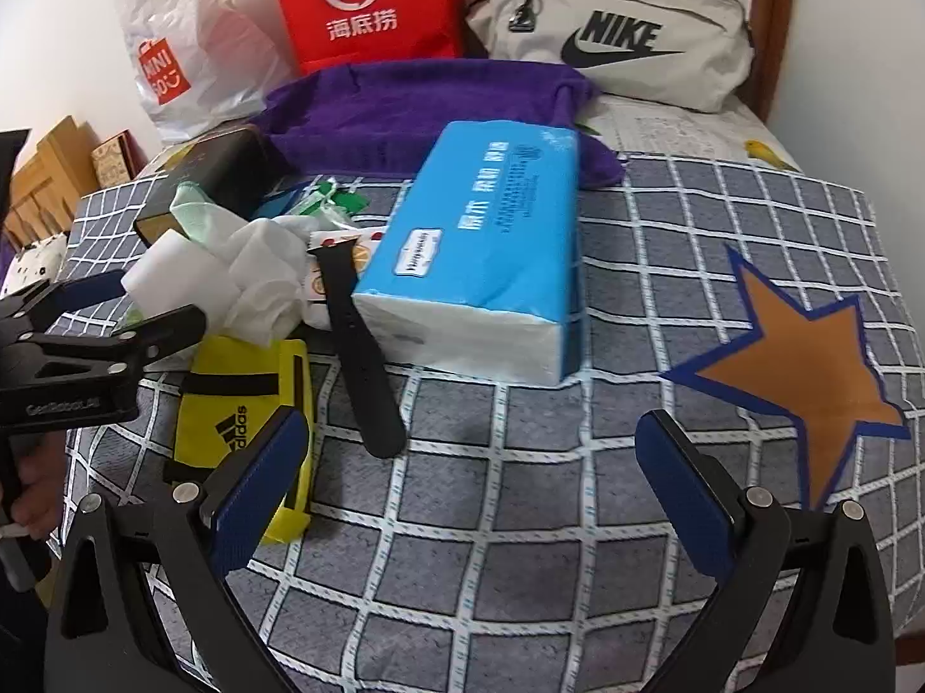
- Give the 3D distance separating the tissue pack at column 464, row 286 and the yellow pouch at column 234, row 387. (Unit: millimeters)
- 125 millimeters
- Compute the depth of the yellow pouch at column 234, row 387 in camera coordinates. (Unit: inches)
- 6.5 inches
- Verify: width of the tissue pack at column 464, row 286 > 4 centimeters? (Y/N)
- Y
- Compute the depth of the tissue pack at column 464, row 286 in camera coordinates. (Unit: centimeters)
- 15.3 centimeters
